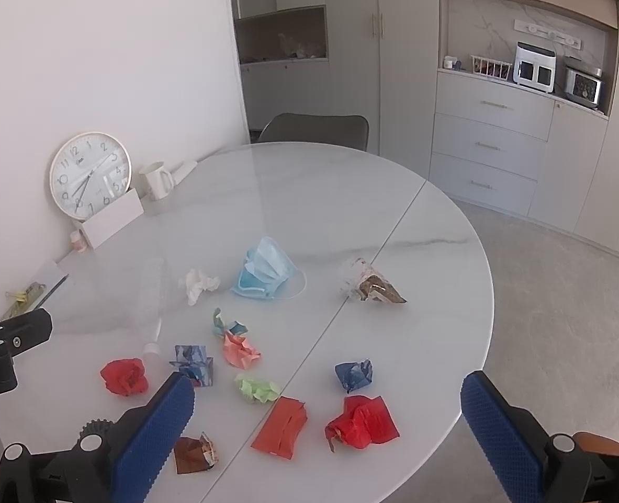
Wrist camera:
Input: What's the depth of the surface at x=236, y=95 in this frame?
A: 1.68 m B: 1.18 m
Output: B: 1.18 m
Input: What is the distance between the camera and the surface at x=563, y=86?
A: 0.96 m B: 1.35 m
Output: B: 1.35 m
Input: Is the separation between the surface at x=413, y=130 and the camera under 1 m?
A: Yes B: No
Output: B: No
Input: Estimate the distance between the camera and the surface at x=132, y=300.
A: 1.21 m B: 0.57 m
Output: B: 0.57 m
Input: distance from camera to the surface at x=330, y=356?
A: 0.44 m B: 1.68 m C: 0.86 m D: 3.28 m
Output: A: 0.44 m
